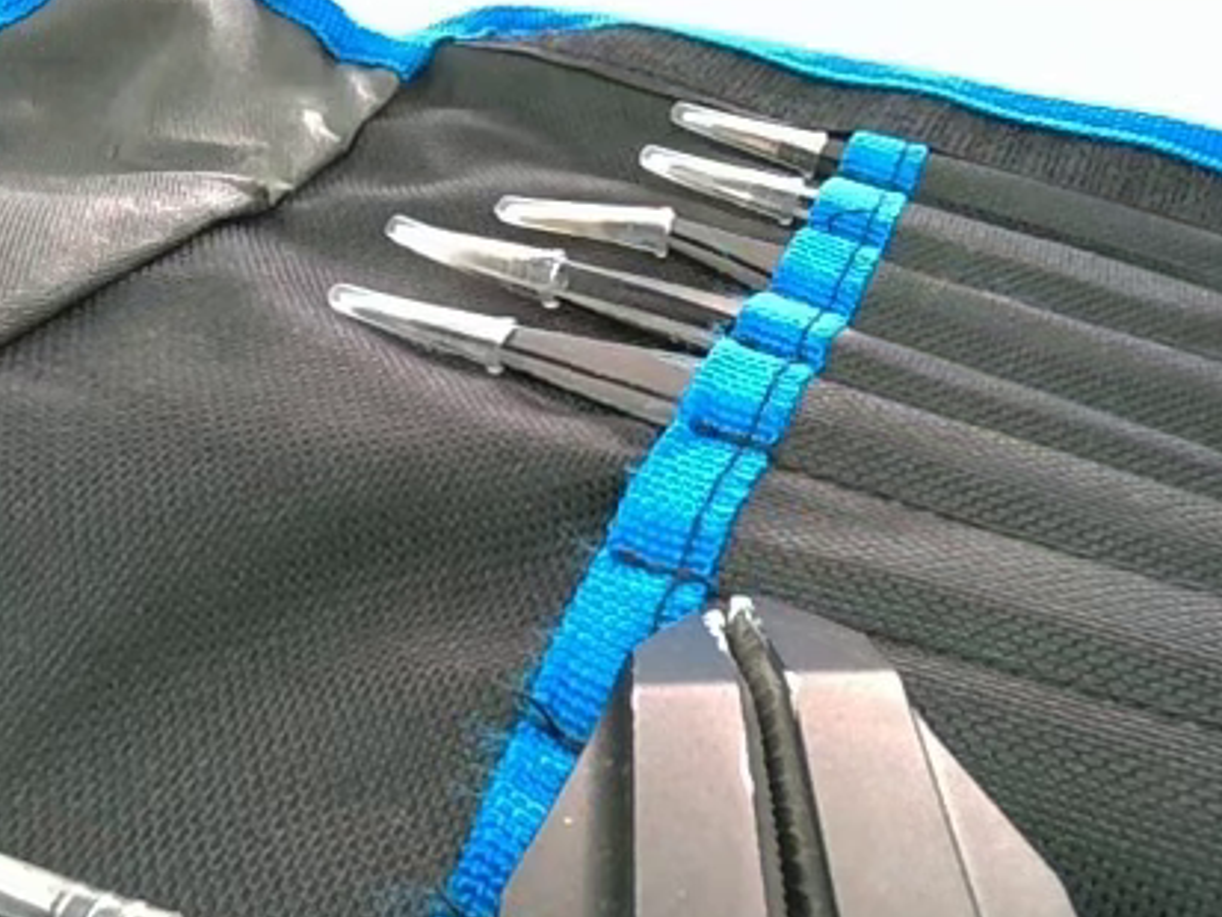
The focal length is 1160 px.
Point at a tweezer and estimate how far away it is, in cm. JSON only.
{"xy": [640, 383], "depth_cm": 14.4}
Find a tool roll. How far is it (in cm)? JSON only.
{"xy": [107, 566], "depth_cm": 11.9}
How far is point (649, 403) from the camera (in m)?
0.141
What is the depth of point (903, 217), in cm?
17.5
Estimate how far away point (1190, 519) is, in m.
0.134
